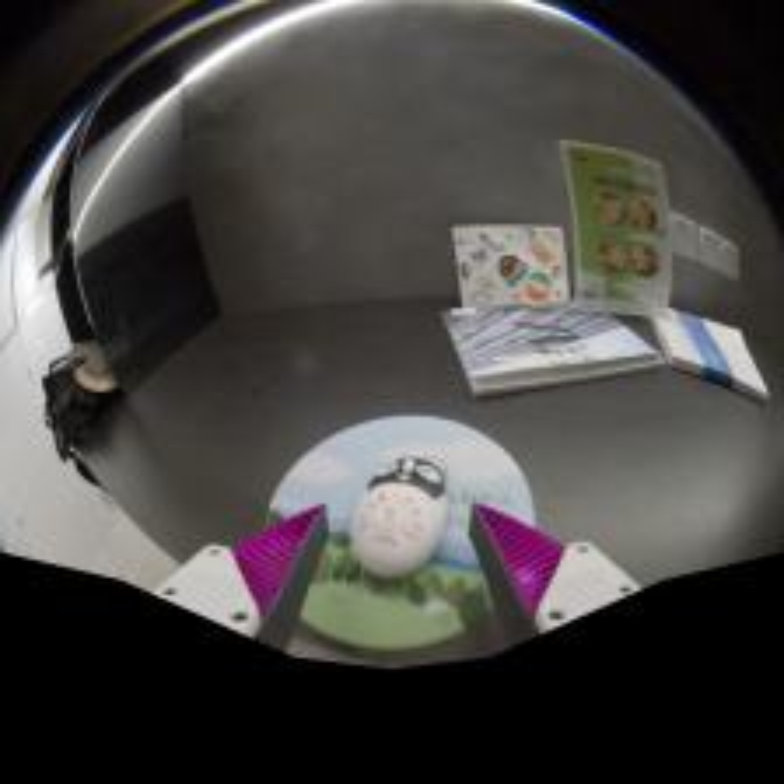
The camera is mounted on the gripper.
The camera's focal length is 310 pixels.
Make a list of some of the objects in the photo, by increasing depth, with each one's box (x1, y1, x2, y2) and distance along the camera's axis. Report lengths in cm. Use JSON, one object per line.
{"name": "round landscape mat", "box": [266, 416, 536, 651], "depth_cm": 16.9}
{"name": "white panda figurine", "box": [354, 455, 448, 578], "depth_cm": 18.6}
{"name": "gray magazine", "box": [444, 304, 665, 396], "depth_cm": 37.6}

